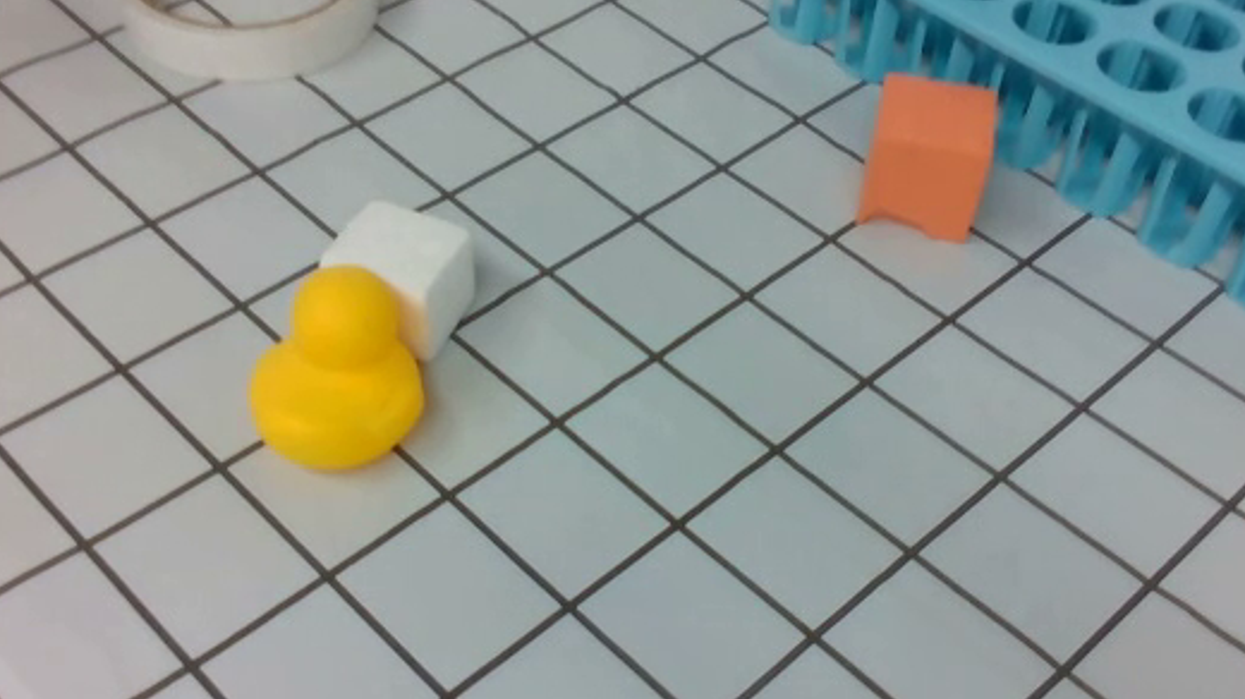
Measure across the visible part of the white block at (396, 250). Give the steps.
Physical size ≈ 4.3 cm
Endpoints: (357, 213), (465, 314)
Size in the image = √((465 − 357)² + (314 − 213)²) = 148 px
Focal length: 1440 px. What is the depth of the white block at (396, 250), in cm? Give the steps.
Distance from the camera = focal length × physical size ÷ size in the image = 1440 × 4.3 ÷ 148 = 41.8 cm
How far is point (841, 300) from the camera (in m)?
0.449
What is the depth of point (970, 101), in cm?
46.2
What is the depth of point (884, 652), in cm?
36.0
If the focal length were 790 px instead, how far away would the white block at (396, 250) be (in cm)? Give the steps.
Distance from the camera = focal length × physical size ÷ size in the image = 790 × 4.3 ÷ 148 = 23.0 cm
